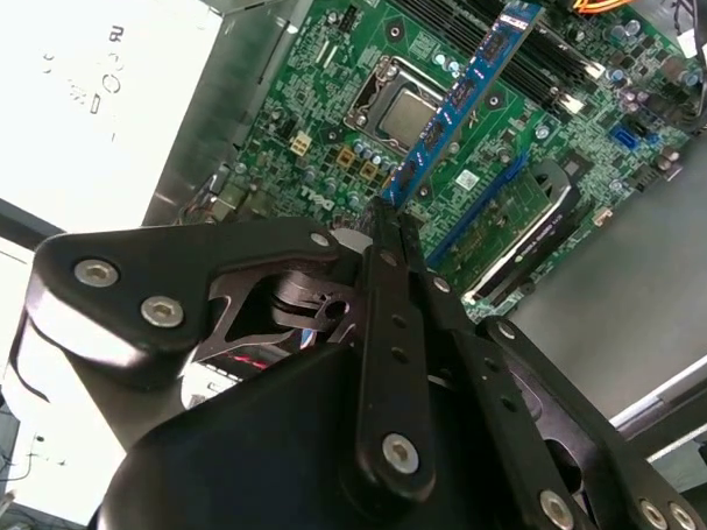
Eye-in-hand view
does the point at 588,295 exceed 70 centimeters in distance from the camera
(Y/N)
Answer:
N
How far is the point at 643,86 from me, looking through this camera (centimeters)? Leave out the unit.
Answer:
27.4
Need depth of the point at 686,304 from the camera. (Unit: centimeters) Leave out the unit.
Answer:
23.7
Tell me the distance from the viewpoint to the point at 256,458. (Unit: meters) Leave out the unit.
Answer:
0.064
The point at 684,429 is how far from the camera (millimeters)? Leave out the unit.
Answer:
209
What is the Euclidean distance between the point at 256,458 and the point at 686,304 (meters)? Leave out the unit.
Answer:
0.255
